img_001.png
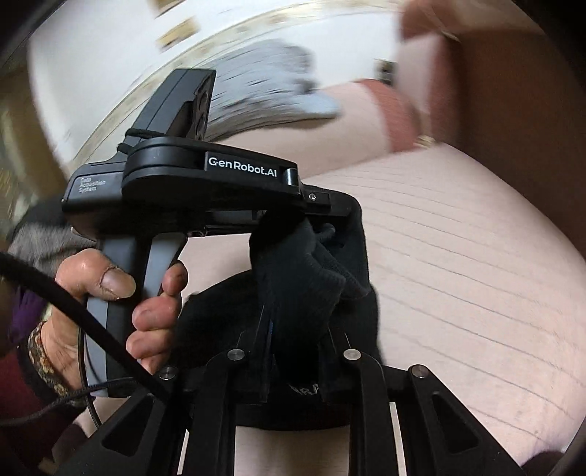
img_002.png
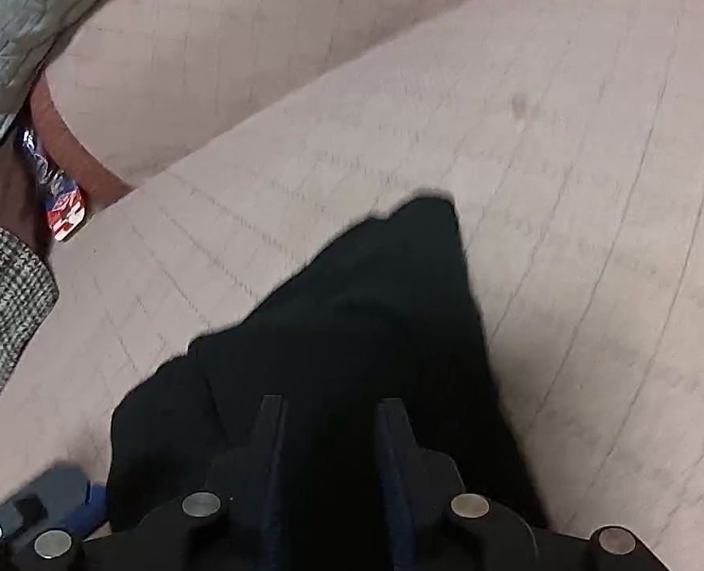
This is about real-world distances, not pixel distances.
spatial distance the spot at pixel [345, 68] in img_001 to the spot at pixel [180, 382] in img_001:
92.5 cm
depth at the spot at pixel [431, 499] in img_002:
8.1 cm
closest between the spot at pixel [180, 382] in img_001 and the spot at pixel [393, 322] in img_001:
The spot at pixel [180, 382] in img_001
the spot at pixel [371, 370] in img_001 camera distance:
6.8 cm
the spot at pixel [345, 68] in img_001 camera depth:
59.8 cm
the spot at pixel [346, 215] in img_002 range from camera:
28.6 cm
